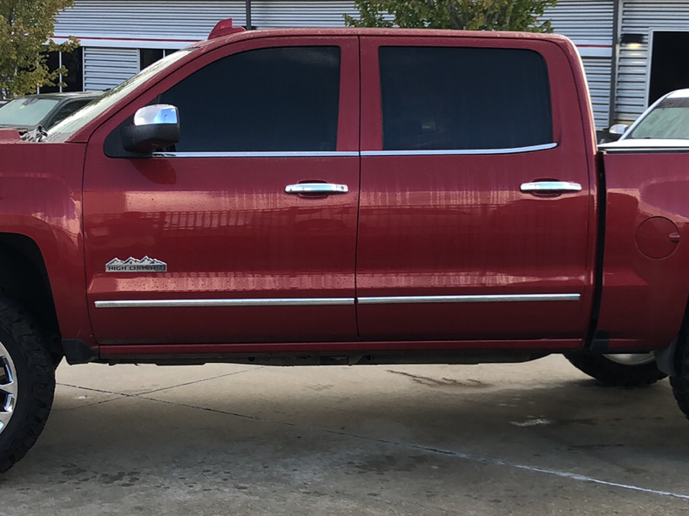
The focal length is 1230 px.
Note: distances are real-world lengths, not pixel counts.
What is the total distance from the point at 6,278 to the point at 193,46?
137 cm

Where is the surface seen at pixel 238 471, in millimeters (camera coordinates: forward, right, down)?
(5591, -484, 973)

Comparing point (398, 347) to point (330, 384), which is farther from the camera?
point (330, 384)

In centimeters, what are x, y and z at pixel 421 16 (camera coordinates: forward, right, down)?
(1738, 108, -339)

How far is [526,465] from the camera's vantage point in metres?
5.73

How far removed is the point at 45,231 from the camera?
17.1 ft

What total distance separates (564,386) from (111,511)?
344 cm

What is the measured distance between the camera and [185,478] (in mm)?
5469

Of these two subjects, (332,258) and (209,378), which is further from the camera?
(209,378)

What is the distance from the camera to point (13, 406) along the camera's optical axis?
208 inches

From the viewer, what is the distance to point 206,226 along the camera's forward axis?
17.4 ft

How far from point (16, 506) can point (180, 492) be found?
2.22ft

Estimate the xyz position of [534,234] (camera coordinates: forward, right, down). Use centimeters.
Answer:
(547, 84, -10)

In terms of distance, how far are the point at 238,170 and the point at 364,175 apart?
0.55 meters

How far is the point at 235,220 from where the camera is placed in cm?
533

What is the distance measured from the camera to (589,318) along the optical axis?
5637mm

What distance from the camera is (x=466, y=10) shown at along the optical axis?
56.5 ft

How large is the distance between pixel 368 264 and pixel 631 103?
21584 millimetres

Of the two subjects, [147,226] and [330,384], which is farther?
[330,384]

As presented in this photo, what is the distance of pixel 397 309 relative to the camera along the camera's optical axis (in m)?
5.47

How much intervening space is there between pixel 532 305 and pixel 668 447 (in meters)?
1.22
